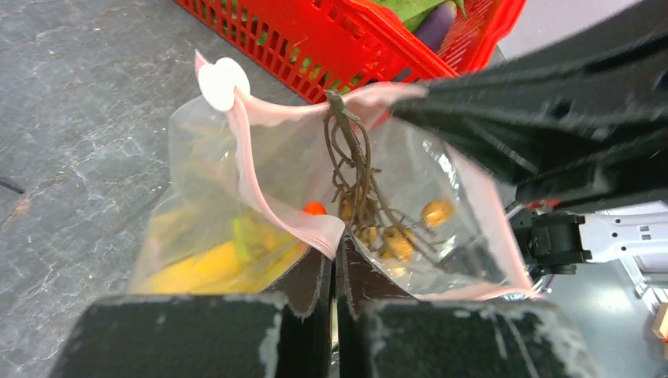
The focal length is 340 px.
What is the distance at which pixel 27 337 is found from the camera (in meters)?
0.34

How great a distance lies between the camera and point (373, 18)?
29.3 cm

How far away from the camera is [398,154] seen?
213 mm

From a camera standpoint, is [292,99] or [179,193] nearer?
[179,193]

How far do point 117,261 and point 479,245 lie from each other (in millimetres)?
386

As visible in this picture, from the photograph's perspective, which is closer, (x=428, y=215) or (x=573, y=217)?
(x=428, y=215)

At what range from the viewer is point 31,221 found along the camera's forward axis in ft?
1.20

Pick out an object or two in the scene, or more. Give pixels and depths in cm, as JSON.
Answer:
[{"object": "pink zipper strip", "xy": [318, 228], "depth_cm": 13.8}]

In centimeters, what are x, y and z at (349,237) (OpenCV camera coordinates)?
(0.4, 1.8, 12.7)

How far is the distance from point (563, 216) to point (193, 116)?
0.52 metres

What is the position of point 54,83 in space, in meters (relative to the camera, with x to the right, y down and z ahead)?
(-0.340, -0.127, 0.402)

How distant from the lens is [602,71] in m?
0.13

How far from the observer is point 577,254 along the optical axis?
1.477 feet

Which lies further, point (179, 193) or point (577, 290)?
point (577, 290)

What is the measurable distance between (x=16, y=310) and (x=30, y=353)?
45 mm

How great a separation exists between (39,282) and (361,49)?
41.8cm

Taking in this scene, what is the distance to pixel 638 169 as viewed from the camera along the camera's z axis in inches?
5.27

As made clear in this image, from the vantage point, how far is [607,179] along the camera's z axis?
0.14m
